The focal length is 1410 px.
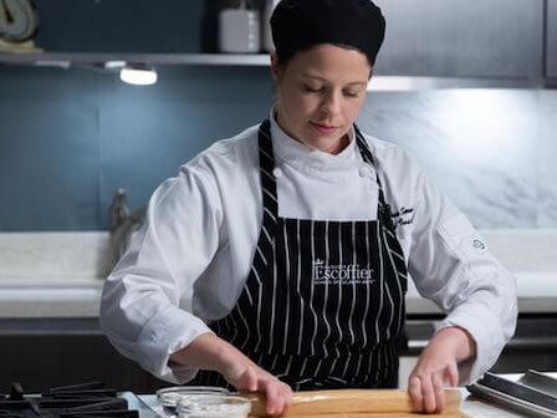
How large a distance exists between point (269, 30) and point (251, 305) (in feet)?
5.89

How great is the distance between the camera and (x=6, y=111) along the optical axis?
4516 mm

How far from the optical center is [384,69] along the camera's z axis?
421cm

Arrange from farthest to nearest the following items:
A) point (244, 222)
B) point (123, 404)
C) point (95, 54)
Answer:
point (95, 54), point (244, 222), point (123, 404)

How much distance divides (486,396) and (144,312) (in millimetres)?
625

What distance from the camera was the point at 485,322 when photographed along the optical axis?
2.62m

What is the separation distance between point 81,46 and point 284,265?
206 centimetres

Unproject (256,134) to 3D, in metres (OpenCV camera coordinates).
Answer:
(-0.04, -0.15, 2.80)

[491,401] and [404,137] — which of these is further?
[404,137]

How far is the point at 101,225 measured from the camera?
4576mm

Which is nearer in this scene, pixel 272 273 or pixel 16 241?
pixel 272 273

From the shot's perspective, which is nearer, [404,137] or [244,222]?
[244,222]

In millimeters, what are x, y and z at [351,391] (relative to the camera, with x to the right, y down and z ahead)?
(123, 307, 2367)

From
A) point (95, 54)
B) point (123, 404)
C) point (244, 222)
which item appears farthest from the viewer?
point (95, 54)

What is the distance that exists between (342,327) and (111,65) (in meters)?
1.80

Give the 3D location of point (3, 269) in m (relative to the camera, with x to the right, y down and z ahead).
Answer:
(-0.88, 0.19, 4.51)

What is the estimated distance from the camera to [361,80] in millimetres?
2532

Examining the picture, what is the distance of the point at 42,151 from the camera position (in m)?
4.55

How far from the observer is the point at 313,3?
2.51 m

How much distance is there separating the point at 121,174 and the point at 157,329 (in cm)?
222

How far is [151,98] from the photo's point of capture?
4.56 metres

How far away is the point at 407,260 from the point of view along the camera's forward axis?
2874 millimetres

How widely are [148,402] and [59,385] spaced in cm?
153
